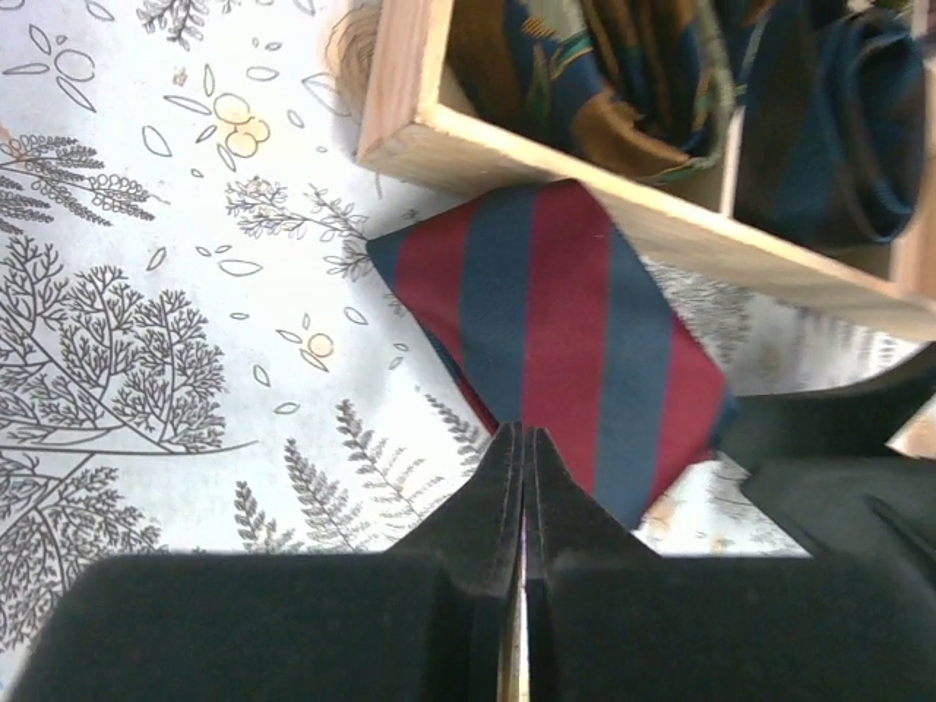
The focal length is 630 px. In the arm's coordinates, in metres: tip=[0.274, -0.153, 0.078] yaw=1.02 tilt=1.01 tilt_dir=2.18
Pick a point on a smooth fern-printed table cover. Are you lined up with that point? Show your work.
Smooth fern-printed table cover: at (186, 395)
Spot straight below the gripper: (416, 416)
Error right in the image ≈ -0.068 m
Error up in the image ≈ 0.009 m
Image right, in the arm's axes = (cos(yaw), sin(yaw)) = (cos(1.02), sin(1.02)) = (0.523, 0.852)
Image up, in the arm's axes = (-sin(yaw), cos(yaw)) = (-0.852, 0.523)
Move = error right × image right + error up × image up = -0.068 × (0.523, 0.852) + 0.009 × (-0.852, 0.523) = (-0.043, -0.053) m
Goal = tip + move = (0.274, -0.153) + (-0.043, -0.053) = (0.231, -0.206) m
Length of the move = √((-0.043)² + (-0.053)²) = 0.068 m
Lined up (within 0.02 m)? 0.068 ≥ 0.02, so no
